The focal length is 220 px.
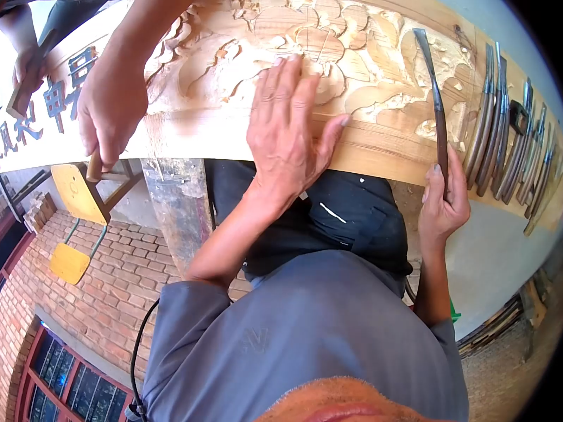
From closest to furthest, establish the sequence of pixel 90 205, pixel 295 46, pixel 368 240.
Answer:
pixel 295 46 → pixel 368 240 → pixel 90 205

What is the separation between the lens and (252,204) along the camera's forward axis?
0.956 ft

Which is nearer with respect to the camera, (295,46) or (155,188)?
(295,46)

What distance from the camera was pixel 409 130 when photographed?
0.808 ft

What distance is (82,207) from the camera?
0.733 meters

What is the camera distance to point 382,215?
1.151ft

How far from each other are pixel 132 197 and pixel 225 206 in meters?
1.170

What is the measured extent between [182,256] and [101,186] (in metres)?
1.179

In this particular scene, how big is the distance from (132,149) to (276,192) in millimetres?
266

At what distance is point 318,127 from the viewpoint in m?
0.251

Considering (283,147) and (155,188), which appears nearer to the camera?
(283,147)

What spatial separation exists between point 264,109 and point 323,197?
7.93 inches

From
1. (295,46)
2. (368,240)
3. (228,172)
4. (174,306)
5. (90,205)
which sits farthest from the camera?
(90,205)

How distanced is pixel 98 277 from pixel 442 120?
166.3 cm

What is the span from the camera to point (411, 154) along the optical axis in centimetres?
26.5

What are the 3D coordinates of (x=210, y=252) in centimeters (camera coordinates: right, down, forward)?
(-11.5, 6.8, 33.3)

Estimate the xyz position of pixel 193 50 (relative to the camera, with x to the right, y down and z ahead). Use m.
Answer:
(-0.106, -0.212, 0.207)

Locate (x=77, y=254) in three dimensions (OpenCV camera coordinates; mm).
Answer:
(-949, 201, 658)

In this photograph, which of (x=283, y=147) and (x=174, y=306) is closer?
(x=283, y=147)

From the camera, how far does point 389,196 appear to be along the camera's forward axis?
1.177 feet

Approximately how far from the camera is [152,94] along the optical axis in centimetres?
25.0

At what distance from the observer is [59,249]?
25.51 inches

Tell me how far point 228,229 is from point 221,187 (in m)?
0.124
